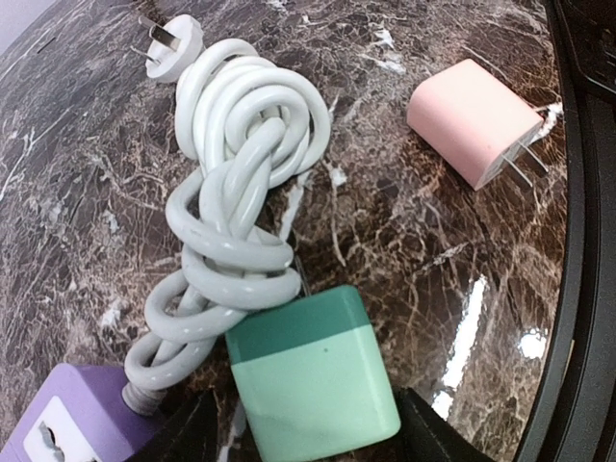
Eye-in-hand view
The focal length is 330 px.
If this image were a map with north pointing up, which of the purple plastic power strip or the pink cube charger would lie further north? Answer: the pink cube charger
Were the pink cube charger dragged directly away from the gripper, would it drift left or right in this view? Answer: right
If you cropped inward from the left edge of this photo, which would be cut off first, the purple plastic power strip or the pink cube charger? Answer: the purple plastic power strip
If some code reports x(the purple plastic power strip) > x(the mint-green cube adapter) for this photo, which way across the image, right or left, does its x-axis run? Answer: left
